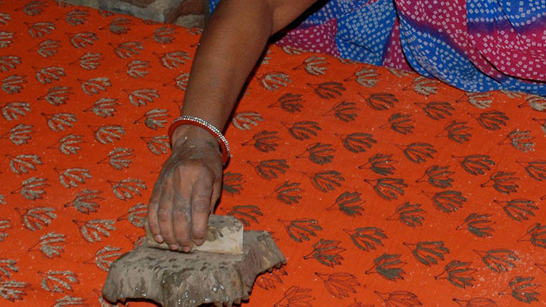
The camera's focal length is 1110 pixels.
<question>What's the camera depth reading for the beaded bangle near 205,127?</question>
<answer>Somewhere near 1159 millimeters.</answer>
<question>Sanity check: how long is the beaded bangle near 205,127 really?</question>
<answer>Looks like 66 millimeters.</answer>
